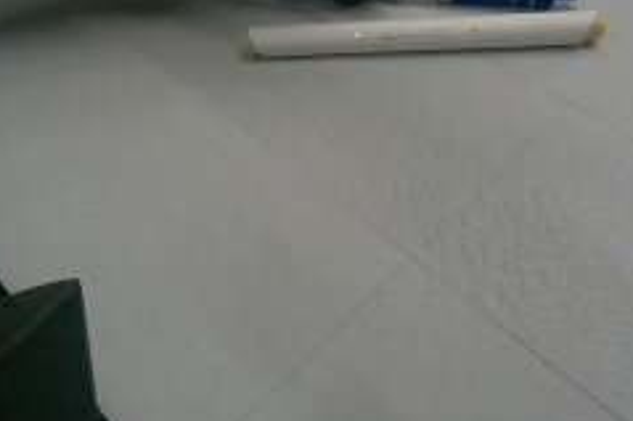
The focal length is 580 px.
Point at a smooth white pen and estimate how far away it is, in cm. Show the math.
Position in the image: (562, 27)
Edges: (250, 42), (604, 26)
Span in the image = √((604 − 250)² + (42 − 26)²) = 354 px
Real span ≈ 14.4 cm
Distance = focal length × real span ÷ span in the image = 580 × 14.4 ÷ 354 = 23.6 cm
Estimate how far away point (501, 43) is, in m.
0.234
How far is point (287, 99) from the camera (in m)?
0.240
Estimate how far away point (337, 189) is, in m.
0.215
